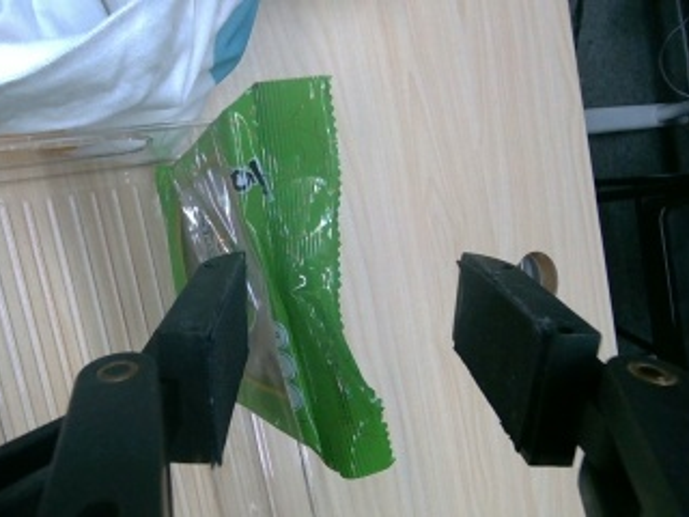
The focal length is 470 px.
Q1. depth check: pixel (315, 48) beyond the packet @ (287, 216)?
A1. Yes.

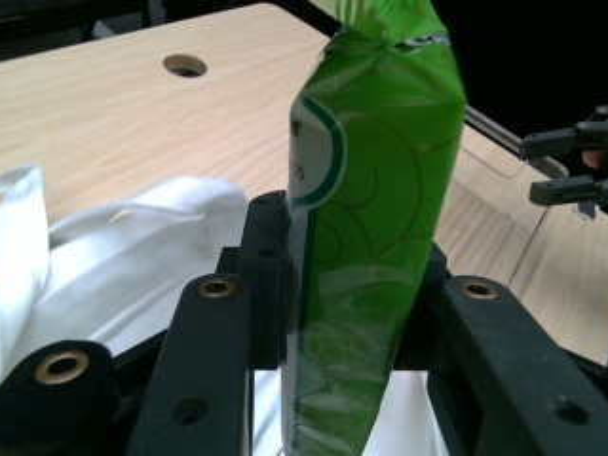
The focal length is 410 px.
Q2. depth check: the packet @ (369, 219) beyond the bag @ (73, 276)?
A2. No.

